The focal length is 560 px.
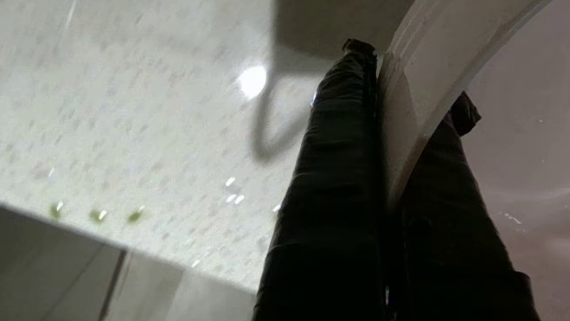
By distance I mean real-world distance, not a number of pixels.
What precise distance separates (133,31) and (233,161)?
0.259ft

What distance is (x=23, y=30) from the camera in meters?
0.267

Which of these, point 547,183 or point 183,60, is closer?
point 547,183

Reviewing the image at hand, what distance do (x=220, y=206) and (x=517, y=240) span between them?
0.549ft

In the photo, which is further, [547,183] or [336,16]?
[336,16]

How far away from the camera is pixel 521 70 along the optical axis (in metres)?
0.142

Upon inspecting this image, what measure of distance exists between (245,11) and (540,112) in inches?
6.18

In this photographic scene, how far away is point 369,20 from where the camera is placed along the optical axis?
267mm

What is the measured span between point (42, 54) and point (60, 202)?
0.076 m

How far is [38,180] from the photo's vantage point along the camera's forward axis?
0.964ft

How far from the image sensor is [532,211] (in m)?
0.164

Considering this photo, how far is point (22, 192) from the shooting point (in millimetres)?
296

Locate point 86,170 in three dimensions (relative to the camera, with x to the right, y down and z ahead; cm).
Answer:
(-9.9, 0.4, 29.2)

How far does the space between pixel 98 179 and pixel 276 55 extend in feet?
0.359

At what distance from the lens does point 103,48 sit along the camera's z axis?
10.61 inches

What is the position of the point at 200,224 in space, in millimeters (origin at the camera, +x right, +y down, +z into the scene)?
(-44, 32, 302)

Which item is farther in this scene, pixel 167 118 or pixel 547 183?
pixel 167 118

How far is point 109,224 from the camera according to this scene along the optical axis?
11.89 inches

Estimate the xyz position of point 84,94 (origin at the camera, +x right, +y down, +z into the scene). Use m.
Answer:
(-0.096, -0.032, 0.278)

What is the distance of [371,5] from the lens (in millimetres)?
264

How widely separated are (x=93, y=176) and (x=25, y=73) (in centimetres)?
5.9
